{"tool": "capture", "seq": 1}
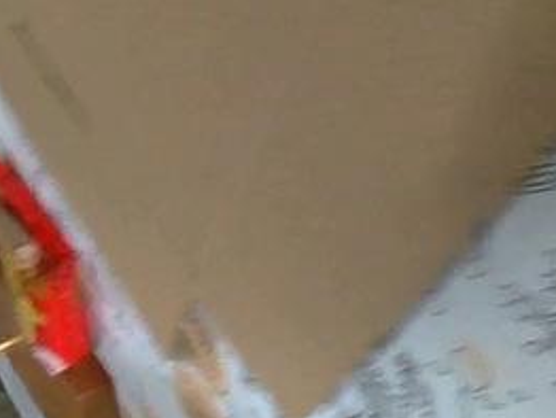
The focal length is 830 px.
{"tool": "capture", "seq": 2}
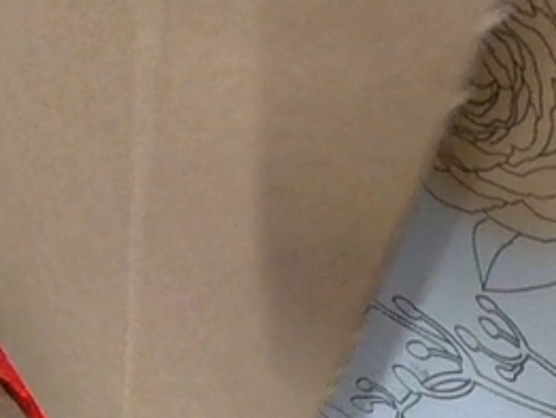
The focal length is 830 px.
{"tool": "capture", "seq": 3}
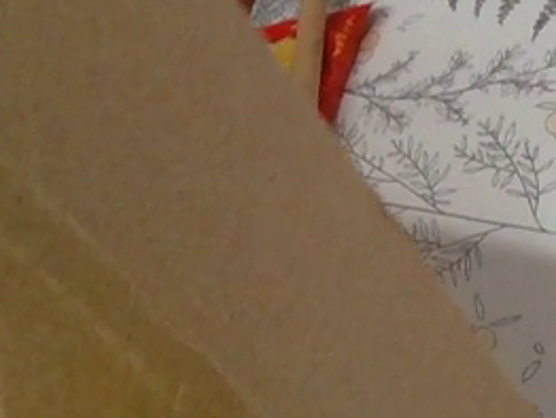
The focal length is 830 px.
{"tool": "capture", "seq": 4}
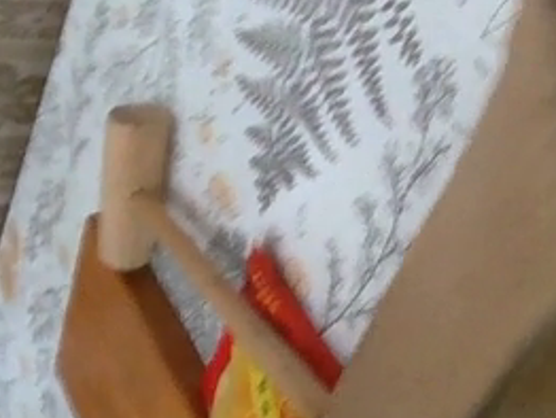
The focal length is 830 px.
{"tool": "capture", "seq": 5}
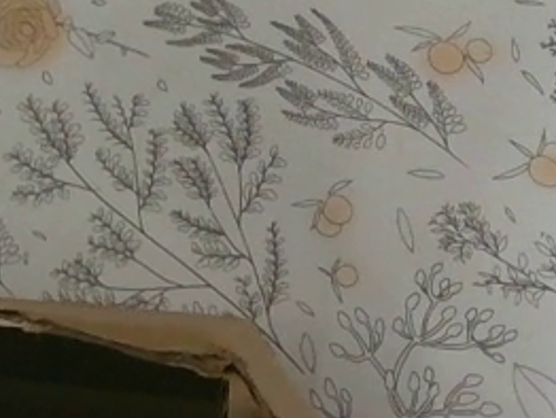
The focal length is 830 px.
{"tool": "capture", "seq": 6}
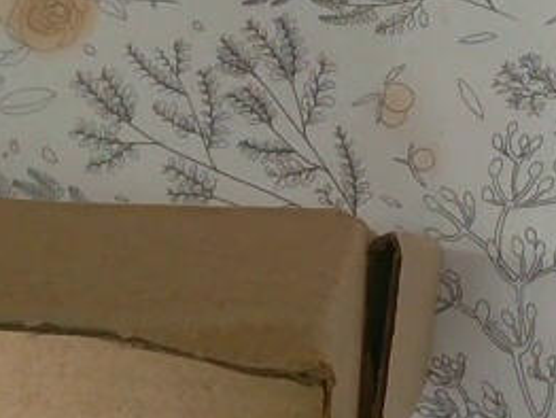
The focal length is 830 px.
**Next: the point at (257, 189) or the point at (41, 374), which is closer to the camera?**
point at (41, 374)

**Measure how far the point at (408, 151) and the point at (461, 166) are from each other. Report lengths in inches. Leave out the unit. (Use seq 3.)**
1.0

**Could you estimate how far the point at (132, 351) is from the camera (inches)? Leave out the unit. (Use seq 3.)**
3.6

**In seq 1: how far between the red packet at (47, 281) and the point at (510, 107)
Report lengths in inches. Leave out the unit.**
10.9

